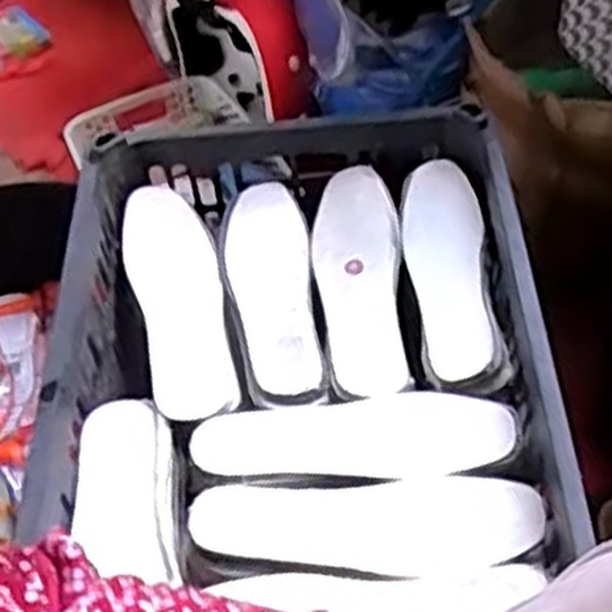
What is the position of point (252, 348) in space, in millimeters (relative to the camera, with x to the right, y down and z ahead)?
(-40, 32, 786)

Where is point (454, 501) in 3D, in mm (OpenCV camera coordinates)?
(99, 130, 687)

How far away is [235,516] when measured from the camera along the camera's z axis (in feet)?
2.321

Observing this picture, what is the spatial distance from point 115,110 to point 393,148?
467mm

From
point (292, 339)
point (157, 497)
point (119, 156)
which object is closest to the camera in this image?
point (157, 497)

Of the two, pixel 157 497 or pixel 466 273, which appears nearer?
pixel 157 497

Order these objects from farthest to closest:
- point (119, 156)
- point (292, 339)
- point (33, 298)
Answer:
point (33, 298) → point (119, 156) → point (292, 339)

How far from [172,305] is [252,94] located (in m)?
0.511

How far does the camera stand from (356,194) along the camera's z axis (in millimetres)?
883

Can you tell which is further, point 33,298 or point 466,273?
point 33,298

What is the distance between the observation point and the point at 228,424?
29.74 inches

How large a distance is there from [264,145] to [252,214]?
62 mm

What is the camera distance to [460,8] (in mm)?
953

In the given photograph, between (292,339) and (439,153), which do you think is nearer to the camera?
(292,339)

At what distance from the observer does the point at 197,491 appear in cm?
71.6

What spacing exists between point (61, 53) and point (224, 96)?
0.351 m

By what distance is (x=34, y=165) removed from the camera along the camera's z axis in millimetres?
1318

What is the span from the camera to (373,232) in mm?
856

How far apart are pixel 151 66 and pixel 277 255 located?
23.57 inches

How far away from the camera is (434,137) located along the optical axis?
2.889 ft

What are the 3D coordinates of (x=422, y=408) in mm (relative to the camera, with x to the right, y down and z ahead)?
(84, 74, 745)

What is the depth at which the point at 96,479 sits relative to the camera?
72.5cm

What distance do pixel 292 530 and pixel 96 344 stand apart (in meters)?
0.224
